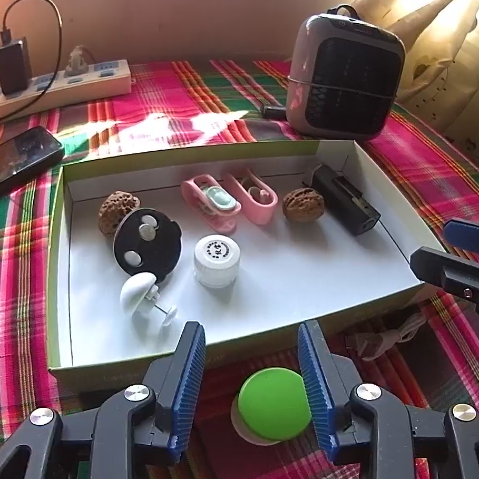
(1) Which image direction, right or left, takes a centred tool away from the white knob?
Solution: Right.
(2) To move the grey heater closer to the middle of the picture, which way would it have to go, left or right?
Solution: Left.
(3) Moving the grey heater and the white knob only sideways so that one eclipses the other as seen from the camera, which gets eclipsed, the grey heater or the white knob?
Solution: The grey heater.
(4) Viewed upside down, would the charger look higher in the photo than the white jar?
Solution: No.
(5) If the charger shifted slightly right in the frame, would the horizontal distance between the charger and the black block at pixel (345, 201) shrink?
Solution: Yes.
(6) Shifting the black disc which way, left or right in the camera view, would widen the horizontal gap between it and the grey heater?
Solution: Left.
